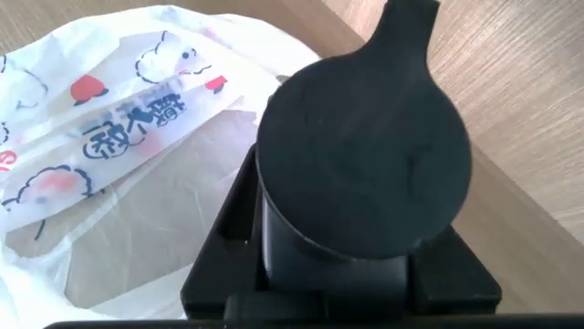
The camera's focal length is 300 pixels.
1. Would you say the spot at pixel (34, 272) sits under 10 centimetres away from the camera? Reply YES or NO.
NO.
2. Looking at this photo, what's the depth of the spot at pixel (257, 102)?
32.4 centimetres.
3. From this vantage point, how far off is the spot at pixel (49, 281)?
22.3 centimetres.
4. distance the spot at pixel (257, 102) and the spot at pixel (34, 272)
24.1 centimetres.
